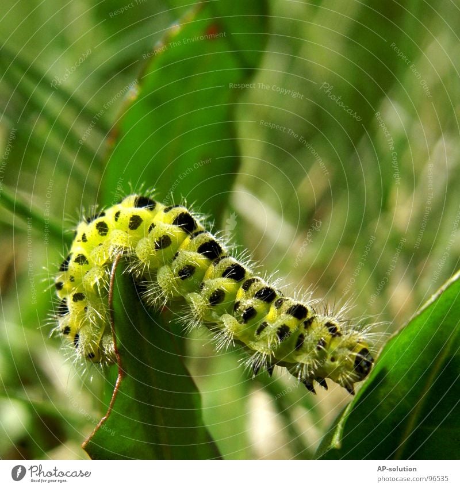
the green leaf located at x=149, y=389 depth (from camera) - 46 mm
